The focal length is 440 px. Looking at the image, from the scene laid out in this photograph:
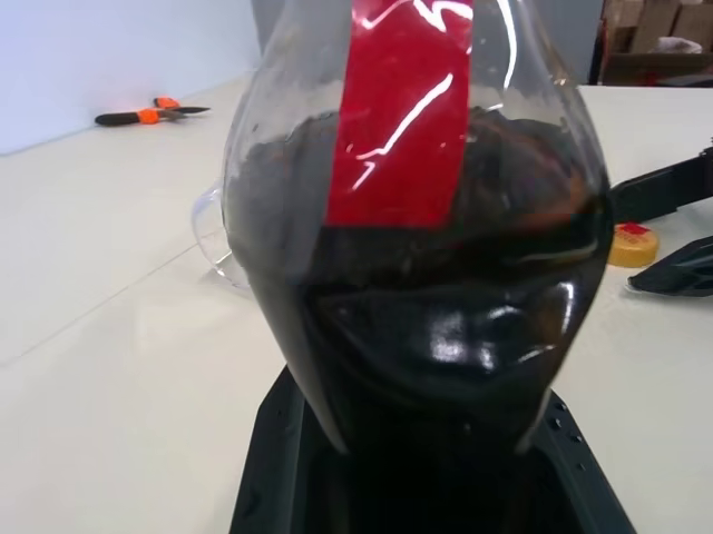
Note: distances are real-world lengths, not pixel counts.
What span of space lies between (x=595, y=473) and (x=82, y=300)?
0.28m

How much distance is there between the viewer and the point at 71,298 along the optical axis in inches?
10.20

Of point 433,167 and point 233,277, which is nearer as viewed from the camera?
point 433,167

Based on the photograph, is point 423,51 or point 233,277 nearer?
point 423,51

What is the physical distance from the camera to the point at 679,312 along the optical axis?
0.21 metres

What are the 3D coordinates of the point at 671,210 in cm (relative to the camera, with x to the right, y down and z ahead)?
(19.0, -3.6, 26.2)

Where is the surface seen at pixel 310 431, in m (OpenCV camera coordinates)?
(-0.007, 0.024, 0.064)

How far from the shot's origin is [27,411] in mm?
191

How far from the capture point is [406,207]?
60 mm

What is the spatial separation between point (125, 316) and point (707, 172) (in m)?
0.34

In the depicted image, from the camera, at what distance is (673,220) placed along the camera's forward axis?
10.85 inches

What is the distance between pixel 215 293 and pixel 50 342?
0.286 ft

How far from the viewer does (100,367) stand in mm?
210

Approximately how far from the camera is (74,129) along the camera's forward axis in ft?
1.85

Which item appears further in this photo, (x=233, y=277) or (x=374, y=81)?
(x=233, y=277)

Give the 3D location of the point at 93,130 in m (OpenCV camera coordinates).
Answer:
(-0.349, -0.184, 0.574)

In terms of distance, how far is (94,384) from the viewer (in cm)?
20.1

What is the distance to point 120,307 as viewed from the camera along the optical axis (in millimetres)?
249

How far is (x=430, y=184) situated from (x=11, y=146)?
0.63 metres

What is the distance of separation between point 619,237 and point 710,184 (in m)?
0.06
